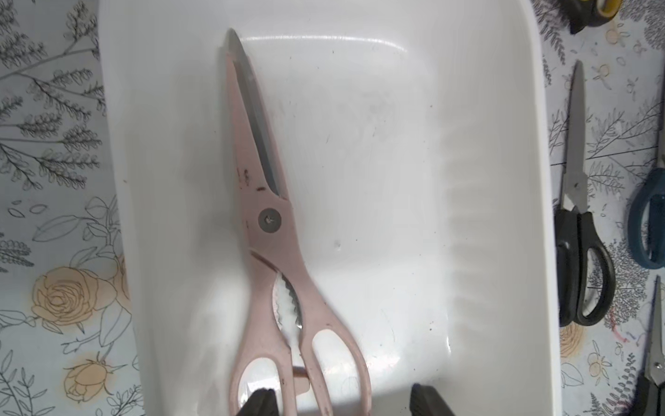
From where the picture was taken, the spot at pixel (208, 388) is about 6 inches away.
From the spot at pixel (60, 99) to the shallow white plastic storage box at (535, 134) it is 9 inches.
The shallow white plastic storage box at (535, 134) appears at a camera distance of 5 inches.
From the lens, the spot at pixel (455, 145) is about 7 inches away.
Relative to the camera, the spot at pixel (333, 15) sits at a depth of 6 inches.
